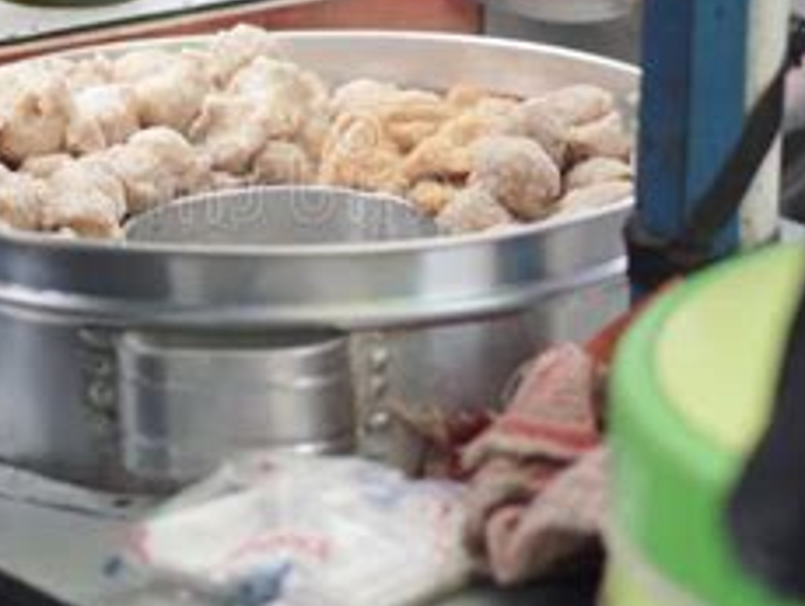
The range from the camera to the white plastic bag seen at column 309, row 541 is 1.73 m.
